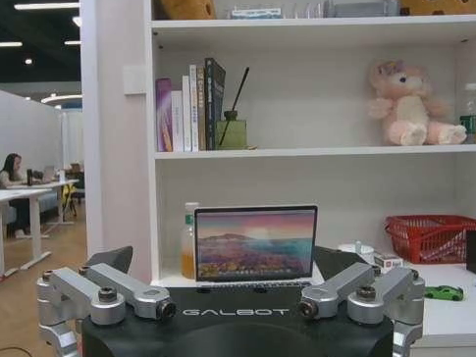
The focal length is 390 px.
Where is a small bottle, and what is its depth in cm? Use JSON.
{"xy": [187, 260], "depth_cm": 104.7}
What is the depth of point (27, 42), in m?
5.625
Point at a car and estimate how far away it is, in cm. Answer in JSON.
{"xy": [443, 292], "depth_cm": 84.7}
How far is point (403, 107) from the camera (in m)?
1.136
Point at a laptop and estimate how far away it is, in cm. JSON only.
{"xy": [259, 245], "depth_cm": 94.4}
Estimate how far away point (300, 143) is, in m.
1.248
